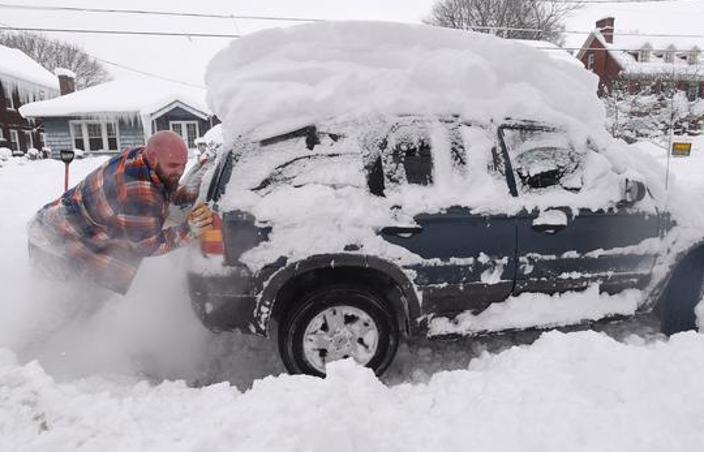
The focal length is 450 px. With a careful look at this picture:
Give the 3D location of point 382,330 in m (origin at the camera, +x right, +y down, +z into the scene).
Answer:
(0.21, 0.71, 3.05)

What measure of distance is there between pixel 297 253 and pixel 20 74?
34799mm

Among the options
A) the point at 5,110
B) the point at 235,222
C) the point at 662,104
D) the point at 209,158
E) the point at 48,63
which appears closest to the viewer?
the point at 235,222

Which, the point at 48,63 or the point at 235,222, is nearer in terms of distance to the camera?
the point at 235,222

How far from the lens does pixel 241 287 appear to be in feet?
9.55

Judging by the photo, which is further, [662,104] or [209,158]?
[662,104]

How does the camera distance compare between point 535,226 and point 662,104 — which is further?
point 662,104

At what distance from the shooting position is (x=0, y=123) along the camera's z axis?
28235mm

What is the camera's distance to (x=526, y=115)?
3.24 metres

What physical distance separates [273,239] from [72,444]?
1.45 m

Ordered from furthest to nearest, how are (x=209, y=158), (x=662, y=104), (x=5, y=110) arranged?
(x=5, y=110) → (x=662, y=104) → (x=209, y=158)

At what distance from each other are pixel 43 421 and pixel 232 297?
1145 mm

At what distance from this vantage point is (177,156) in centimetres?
315

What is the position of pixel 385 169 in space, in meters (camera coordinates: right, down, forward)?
(0.22, -0.37, 3.00)

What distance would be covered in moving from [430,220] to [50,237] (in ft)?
8.90

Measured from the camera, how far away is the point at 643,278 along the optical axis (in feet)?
11.2

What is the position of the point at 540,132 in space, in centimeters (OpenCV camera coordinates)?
(135, -67, 326)

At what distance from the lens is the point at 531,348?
2.72m

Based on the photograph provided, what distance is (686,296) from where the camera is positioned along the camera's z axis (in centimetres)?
365

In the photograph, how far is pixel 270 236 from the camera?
113 inches

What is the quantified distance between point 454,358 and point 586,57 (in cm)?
3940

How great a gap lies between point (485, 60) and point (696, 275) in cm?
245

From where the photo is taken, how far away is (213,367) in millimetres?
3432
